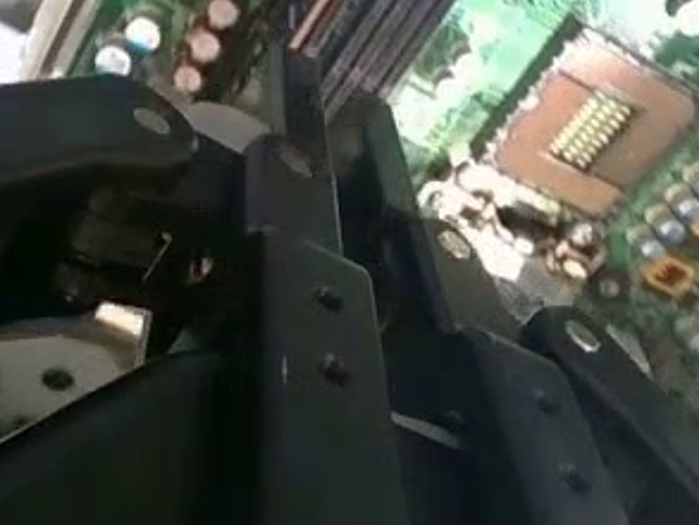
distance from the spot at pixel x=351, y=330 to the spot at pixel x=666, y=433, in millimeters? roughly 41 millimeters
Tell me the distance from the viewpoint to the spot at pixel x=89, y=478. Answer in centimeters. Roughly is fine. roughly 7 centimeters
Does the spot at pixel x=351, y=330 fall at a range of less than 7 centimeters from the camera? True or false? false
